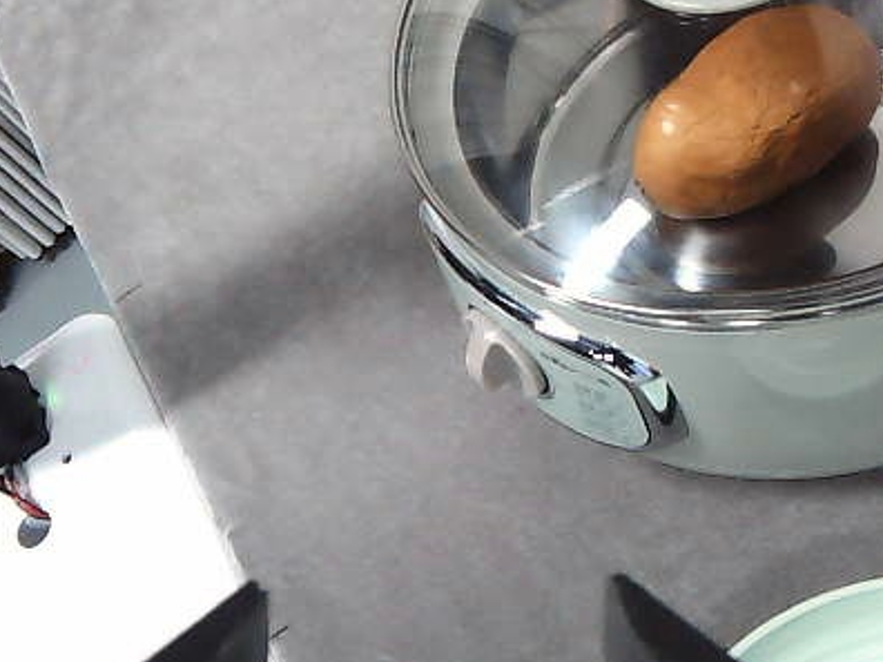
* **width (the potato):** 6.0 cm
